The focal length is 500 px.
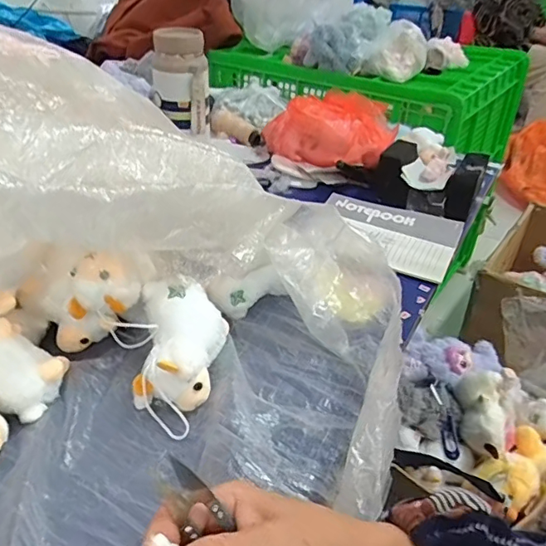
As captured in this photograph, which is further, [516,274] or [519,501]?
[516,274]

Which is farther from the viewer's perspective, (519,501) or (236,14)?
(236,14)

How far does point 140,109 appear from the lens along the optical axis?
539mm

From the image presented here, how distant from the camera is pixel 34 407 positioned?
16.35 inches

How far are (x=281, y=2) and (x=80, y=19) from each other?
1.69 metres

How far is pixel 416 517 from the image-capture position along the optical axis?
0.948 feet

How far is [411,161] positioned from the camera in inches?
31.19

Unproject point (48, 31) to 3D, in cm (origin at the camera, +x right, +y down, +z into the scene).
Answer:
(-92.2, -99.4, 207.0)

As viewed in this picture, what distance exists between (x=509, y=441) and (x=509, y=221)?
128.1 cm

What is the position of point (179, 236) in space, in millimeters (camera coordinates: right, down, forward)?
(-78, -31, 424)

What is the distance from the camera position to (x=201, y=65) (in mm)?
822

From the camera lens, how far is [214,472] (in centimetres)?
36.4

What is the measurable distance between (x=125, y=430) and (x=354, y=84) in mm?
865

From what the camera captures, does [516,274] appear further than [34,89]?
Yes

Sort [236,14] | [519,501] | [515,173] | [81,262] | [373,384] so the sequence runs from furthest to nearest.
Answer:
[515,173] > [236,14] > [519,501] > [81,262] > [373,384]

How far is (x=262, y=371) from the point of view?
486 mm

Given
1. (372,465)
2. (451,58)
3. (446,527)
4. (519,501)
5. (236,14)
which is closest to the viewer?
(446,527)

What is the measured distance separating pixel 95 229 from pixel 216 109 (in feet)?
2.42

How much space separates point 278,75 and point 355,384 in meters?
0.83

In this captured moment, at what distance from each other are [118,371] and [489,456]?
22.71 inches

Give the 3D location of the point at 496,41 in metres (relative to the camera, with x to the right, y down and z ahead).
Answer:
(1.082, -1.123, 2.439)

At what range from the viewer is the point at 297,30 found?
3.807 ft

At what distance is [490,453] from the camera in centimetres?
74.8
